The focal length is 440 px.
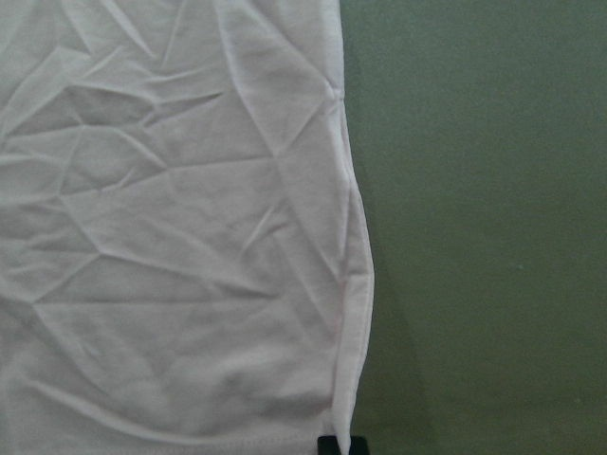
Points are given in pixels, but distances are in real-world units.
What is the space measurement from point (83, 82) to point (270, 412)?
0.15 metres

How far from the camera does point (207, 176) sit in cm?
17.0

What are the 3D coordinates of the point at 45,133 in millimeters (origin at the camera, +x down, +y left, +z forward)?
(-37, 102, 173)

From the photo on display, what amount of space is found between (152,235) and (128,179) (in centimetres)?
2.4

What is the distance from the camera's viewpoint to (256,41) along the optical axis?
0.17m

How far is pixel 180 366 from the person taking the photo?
16.6 cm

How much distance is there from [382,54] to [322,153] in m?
0.05

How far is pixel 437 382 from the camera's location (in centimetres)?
16.3

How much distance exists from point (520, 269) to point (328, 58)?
0.360 feet

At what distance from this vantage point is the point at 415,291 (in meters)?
0.17

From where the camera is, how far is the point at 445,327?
165mm

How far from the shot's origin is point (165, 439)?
164 millimetres

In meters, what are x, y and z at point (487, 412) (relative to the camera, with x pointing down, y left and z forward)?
(0.069, -0.068, 0.162)

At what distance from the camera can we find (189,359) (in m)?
0.17

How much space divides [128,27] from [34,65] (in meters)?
0.04

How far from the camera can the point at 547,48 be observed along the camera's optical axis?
6.75 inches

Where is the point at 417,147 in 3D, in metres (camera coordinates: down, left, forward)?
(-0.030, -0.044, 0.170)

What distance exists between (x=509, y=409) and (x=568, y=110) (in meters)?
0.12
